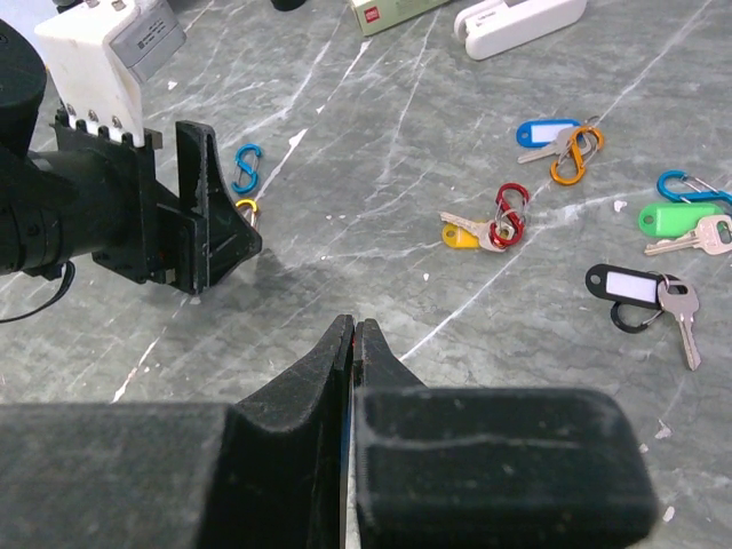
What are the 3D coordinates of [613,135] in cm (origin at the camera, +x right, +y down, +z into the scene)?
(17.8, -10.1, 33.1)

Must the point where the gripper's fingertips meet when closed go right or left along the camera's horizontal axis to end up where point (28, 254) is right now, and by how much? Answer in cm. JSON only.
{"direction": "left", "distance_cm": 15.7}

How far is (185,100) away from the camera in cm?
45.2

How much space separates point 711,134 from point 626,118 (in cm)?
5.7

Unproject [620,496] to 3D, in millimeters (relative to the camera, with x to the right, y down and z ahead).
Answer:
(16, 15, 29)

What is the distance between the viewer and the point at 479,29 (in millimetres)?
369

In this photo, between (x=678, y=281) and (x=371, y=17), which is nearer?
(x=678, y=281)

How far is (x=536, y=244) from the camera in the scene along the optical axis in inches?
12.11

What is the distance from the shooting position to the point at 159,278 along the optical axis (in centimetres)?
26.8

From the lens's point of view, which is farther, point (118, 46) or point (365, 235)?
point (365, 235)

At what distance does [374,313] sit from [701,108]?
283mm

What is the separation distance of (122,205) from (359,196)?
170 millimetres

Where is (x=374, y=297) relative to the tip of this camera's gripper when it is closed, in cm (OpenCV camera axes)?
(0.3, 0.2, 16.6)

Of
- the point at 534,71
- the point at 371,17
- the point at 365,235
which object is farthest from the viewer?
the point at 371,17

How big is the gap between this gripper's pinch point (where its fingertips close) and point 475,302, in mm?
165

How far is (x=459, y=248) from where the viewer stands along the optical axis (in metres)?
0.318

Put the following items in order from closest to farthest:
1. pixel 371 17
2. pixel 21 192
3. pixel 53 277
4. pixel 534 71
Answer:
1. pixel 21 192
2. pixel 53 277
3. pixel 534 71
4. pixel 371 17

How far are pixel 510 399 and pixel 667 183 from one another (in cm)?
33.9

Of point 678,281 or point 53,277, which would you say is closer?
point 53,277

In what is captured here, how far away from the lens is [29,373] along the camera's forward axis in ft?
1.148

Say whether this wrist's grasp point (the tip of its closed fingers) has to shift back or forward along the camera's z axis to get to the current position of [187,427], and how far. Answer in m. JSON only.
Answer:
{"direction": "back", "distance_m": 0.117}

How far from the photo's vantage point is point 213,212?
0.934 feet

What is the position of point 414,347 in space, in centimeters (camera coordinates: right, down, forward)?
(2.6, 5.0, 29.5)

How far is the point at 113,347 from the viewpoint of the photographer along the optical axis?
1.128 feet

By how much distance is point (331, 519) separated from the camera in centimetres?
7.3

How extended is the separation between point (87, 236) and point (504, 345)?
24.5 centimetres

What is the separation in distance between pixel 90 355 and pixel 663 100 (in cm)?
47.9
